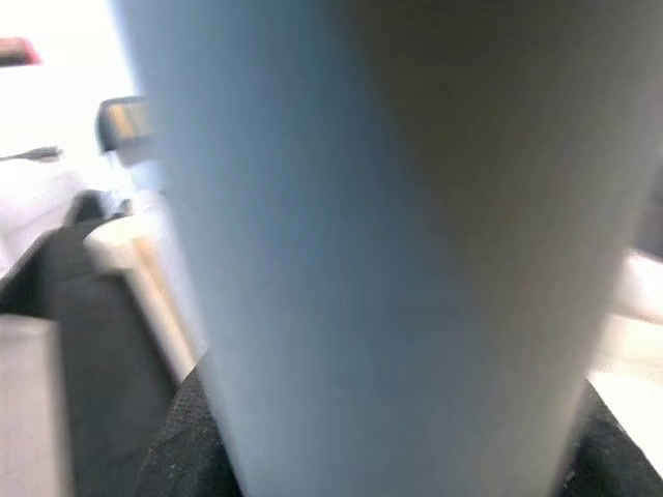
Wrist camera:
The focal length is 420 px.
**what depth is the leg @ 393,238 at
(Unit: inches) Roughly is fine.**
2 inches

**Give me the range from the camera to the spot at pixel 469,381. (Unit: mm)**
54 millimetres

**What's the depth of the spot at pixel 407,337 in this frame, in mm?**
52 millimetres

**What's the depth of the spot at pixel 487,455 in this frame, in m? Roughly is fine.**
0.06 metres

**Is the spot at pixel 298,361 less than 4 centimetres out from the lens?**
Nope

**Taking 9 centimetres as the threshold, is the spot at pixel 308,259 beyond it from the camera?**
Nope

